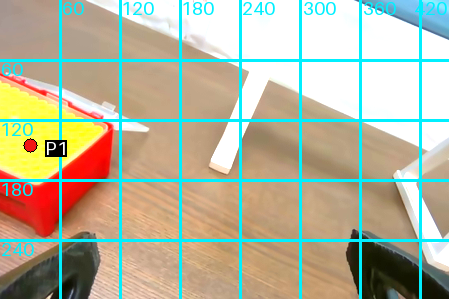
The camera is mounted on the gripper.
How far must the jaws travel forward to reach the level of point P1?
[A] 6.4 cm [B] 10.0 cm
[B] 10.0 cm
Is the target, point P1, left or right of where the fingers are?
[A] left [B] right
[A] left
